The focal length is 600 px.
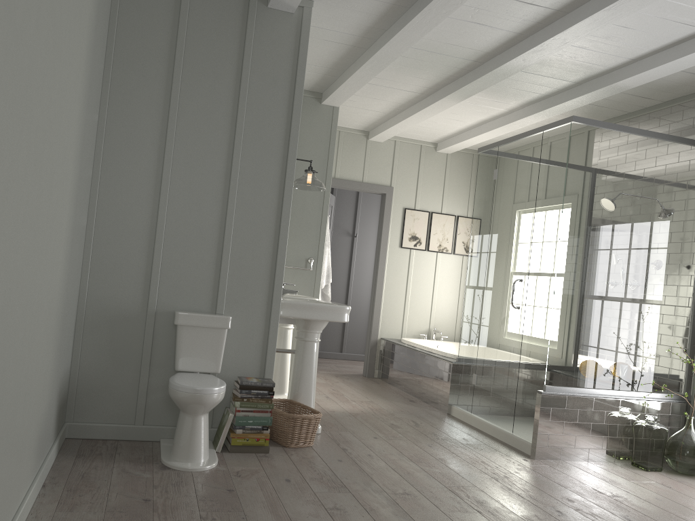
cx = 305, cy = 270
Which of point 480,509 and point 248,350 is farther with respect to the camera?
point 248,350

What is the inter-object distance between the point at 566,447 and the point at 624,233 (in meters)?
1.56

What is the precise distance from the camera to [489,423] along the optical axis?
4.67m

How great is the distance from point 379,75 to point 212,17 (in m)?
1.79

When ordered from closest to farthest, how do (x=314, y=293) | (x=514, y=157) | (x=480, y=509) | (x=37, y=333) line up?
(x=37, y=333) < (x=480, y=509) < (x=514, y=157) < (x=314, y=293)

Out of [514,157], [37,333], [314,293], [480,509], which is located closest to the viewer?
[37,333]

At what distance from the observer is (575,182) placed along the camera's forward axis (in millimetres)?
4145

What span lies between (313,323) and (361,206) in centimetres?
432

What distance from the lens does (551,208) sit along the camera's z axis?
13.9 ft

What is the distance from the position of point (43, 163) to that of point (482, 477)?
9.56 ft

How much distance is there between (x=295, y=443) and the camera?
12.2 feet

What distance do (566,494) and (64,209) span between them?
3029 millimetres

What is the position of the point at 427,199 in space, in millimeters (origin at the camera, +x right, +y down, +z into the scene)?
(1421, -818, 6998)

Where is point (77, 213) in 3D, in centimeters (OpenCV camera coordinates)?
(-113, -28, 297)

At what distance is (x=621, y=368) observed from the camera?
14.0 feet

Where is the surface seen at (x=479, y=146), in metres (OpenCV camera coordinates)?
(2.01, -1.43, 6.93)

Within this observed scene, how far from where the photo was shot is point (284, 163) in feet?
12.2

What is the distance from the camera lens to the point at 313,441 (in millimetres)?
3797

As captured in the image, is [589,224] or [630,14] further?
[589,224]

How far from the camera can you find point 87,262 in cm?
344

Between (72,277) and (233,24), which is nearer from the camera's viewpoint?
(72,277)

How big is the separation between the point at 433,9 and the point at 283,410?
2.70m

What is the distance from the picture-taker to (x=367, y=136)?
6803 mm
